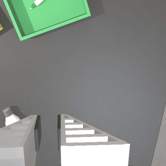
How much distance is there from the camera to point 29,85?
0.45m

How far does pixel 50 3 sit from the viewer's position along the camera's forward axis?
0.39m

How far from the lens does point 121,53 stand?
0.43m

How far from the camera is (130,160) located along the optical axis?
53.2 centimetres

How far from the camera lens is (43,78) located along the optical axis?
44.4cm

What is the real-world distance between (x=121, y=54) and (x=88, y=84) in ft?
0.31

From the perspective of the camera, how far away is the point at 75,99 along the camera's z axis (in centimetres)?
46.5

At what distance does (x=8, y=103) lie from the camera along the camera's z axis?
0.46 meters

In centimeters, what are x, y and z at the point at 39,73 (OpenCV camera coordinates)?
(-9.5, -2.1, 43.9)

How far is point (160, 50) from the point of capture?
432 millimetres

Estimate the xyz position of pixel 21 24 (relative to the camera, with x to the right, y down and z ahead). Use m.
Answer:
(-0.122, -0.116, 0.398)

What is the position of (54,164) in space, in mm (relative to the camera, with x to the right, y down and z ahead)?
(-75, 213, 531)

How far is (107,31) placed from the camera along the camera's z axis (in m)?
0.41

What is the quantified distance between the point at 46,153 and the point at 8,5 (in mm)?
358
